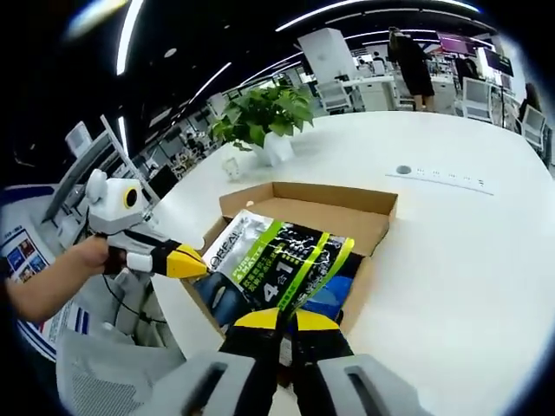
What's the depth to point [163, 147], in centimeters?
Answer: 495.6 centimeters
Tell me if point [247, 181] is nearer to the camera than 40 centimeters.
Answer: no
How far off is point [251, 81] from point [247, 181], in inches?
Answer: 254.8 inches
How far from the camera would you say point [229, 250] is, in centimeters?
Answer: 19.1 centimeters
